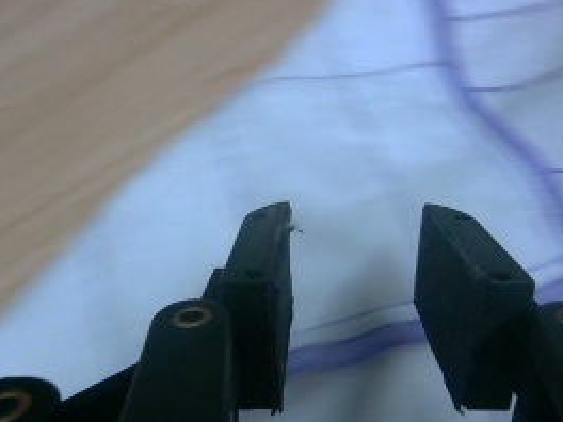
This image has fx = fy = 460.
What is the distance between the camera and the cloth at (x=374, y=133)?
1: 6.7 in
2: 10.9 in
Answer: 1
Not the pixel distance, the real one: how far is the cloth at (x=374, y=133) from the spot at (x=197, y=327)?
1: 2.7 in
2: 4.7 in
Answer: 2
Need depth of the spot at (x=41, y=226) from the camera.
1: 13.8 in
2: 6.7 in
Answer: 2
How far is the spot at (x=512, y=141) from where the picture was taken?
1: 3.1 in
2: 1.6 in
3: 6.2 in
Answer: 3
quick q: the spot at (x=167, y=356) under 5 in from the cam?
1: Yes
2: No
Answer: 1
Tell me which of the spot at (x=544, y=369) and the spot at (x=348, y=124) sits nearer to the lens.
1: the spot at (x=544, y=369)
2: the spot at (x=348, y=124)
Answer: 1
The spot at (x=544, y=369) to the spot at (x=299, y=346), how far?
1: 1.9 in
2: 3.1 in
3: 1.1 in
Answer: 2
